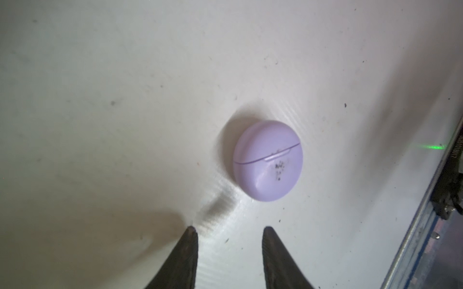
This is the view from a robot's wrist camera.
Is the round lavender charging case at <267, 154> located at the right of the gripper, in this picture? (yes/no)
yes
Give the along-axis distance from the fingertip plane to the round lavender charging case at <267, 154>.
about 2.0cm
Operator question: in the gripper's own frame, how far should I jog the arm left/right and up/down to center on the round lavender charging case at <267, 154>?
right by 2.2cm, up by 4.0cm
